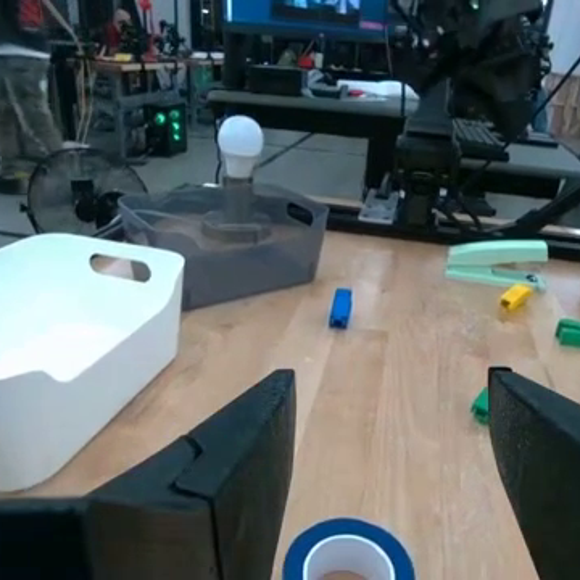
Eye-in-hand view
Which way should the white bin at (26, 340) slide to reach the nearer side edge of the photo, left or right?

left

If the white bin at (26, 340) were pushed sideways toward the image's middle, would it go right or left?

right

